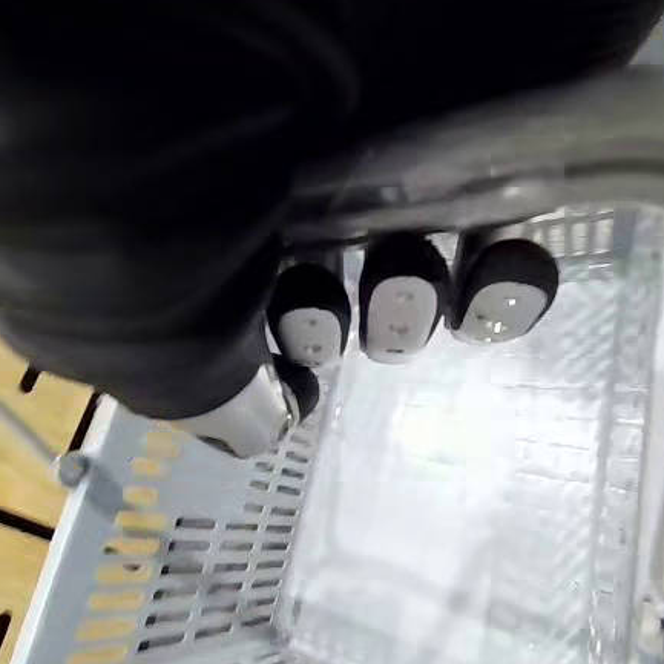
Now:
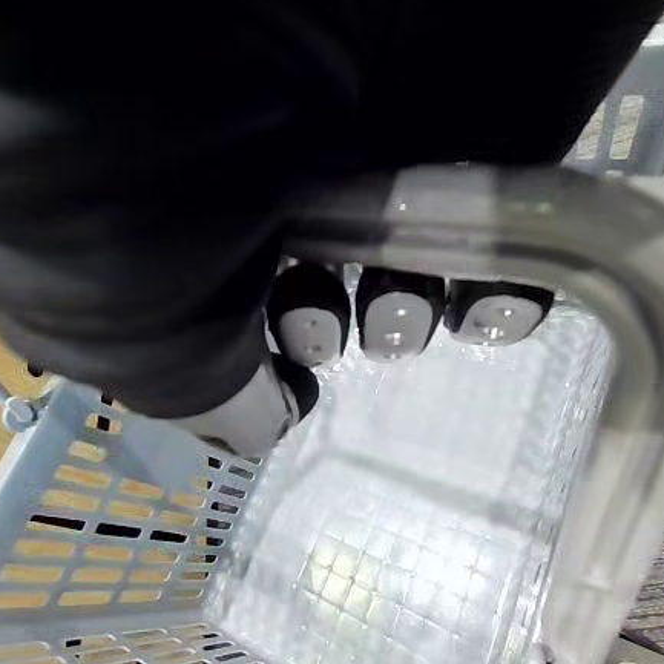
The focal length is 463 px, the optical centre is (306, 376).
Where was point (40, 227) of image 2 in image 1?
on the gripper
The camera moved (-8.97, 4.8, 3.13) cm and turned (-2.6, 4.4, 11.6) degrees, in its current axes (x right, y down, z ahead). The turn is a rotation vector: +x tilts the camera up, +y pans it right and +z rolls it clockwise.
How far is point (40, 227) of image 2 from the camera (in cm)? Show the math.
Same point in image 1: it moves with the camera, so can't triangulate
Depth by eye ≈ 5.0 cm
